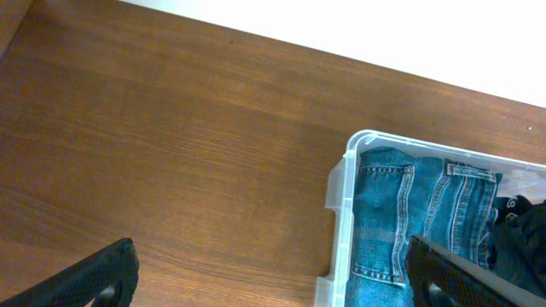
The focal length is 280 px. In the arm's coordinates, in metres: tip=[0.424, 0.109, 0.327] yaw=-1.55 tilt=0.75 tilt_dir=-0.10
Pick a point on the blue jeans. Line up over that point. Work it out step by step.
Blue jeans: at (425, 196)
Where the gripper would land: (248, 239)
Gap right in the image ≈ 0.213 m
Gap up in the image ≈ 0.053 m
Image right, in the arm's axes = (cos(yaw), sin(yaw)) = (cos(-1.55), sin(-1.55)) = (0.021, -1.000)
Image up, in the arm's axes = (-sin(yaw), cos(yaw)) = (1.000, 0.021)
Move = gap right · image right + gap up · image up = 0.213 · (0.021, -1.000) + 0.053 · (1.000, 0.021) = (0.057, -0.212) m
Goal = tip + move = (0.424, 0.109) + (0.057, -0.212) = (0.481, -0.103) m
Length of the move = √(0.057² + (-0.212)²) = 0.220 m
Lined up already (within 0.02 m)? 0.220 ≥ 0.02, so no
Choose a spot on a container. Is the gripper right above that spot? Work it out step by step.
Container: at (524, 175)
Where the gripper would land: (248, 239)
Gap right in the image ≈ 0.358 m
Gap up in the image ≈ 0.083 m
Image right, in the arm's axes = (cos(yaw), sin(yaw)) = (cos(-1.55), sin(-1.55)) = (0.021, -1.000)
Image up, in the arm's axes = (-sin(yaw), cos(yaw)) = (1.000, 0.021)
Move = gap right · image right + gap up · image up = 0.358 · (0.021, -1.000) + 0.083 · (1.000, 0.021) = (0.091, -0.356) m
Goal = tip + move = (0.424, 0.109) + (0.091, -0.356) = (0.515, -0.247) m
Length of the move = √(0.091² + (-0.356)²) = 0.367 m
Lined up (within 0.02 m)? 0.367 ≥ 0.02, so no
